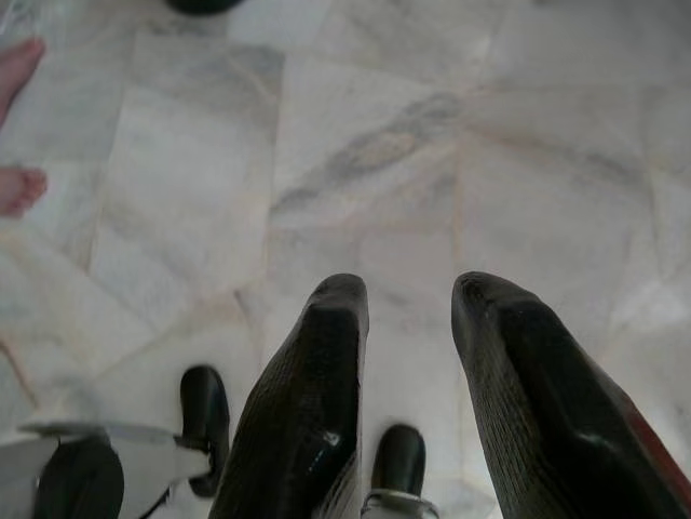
(1) Does pixel (54,346) lie farther from the camera than pixel (138,34)? Reply YES or NO.
Solution: NO.
(2) Camera-to-pixel (245,90) range in m? Answer in a sentence.
Solution: The depth is 0.845 m.
(3) Tell me the distance from the viewpoint to pixel (146,401). Use m. Tell me briefly.
Solution: 0.711 m from the camera.
(4) what depth is pixel (153,281) at
Use m. Tell me briefly.
Solution: 0.758 m from the camera.
(5) What is the distance between pixel (245,90) and pixel (198,264), measured point to point in m? Tell me briefly.
Solution: roughly 0.350 m
